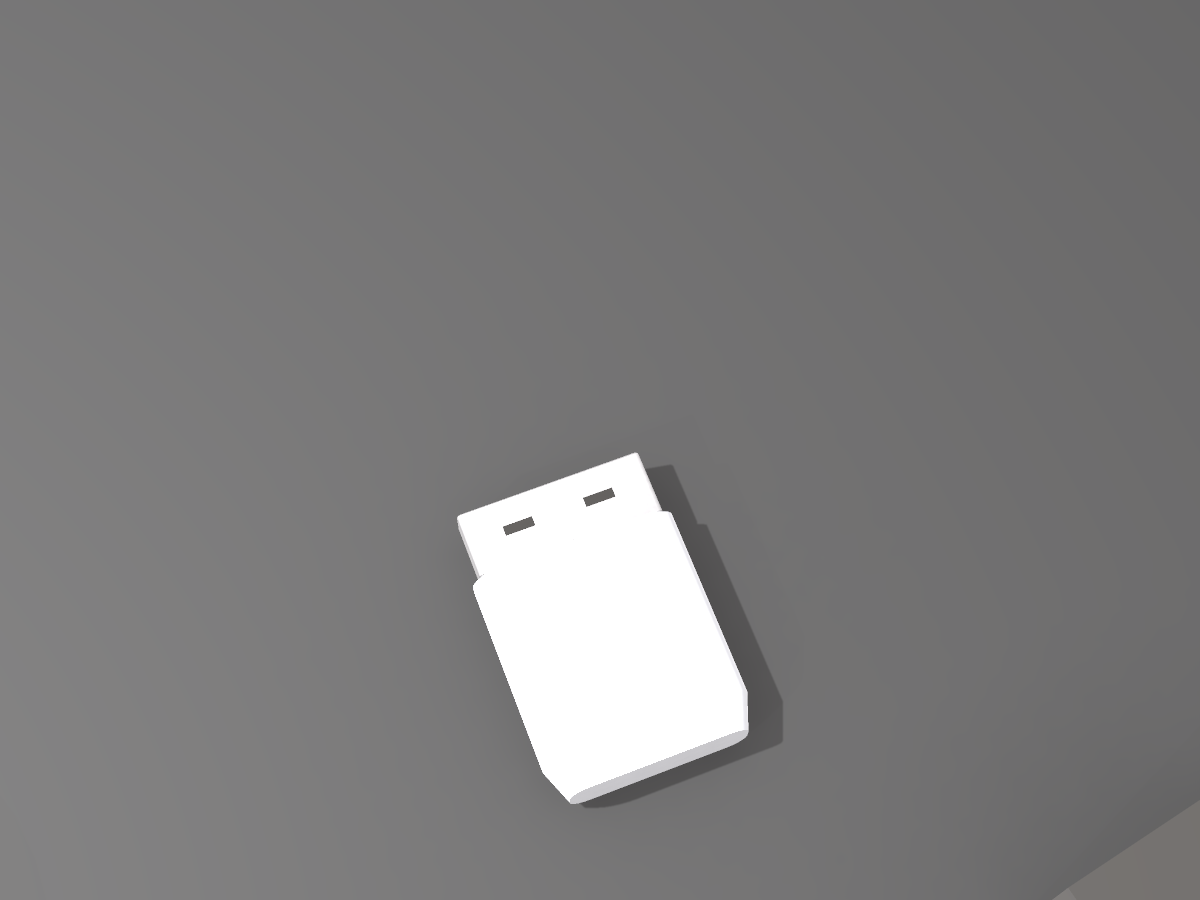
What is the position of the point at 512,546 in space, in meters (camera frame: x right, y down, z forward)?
(-0.014, 0.016, 0.329)

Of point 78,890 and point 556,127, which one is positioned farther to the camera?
point 556,127

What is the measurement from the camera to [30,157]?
365 millimetres

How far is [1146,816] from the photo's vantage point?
1.058 ft

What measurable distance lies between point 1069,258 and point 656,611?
0.337 ft

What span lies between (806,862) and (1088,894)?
57 millimetres

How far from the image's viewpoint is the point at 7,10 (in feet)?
1.236

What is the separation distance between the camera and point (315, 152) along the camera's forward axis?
1.202 feet

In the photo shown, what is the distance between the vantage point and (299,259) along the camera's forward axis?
0.358 meters

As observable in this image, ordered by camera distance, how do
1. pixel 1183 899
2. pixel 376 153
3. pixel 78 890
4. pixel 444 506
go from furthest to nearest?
pixel 376 153, pixel 444 506, pixel 78 890, pixel 1183 899

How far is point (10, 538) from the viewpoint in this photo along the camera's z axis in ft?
1.109

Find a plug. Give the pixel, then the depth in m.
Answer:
(603, 630), 0.322 m

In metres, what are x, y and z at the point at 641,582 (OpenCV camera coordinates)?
(0.007, 0.021, 0.325)

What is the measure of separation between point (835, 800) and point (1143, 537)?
70 mm

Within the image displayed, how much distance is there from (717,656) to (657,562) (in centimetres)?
1.8

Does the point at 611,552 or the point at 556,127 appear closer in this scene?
the point at 611,552

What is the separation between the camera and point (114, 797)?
12.67 inches

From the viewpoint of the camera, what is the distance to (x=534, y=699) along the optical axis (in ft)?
1.043
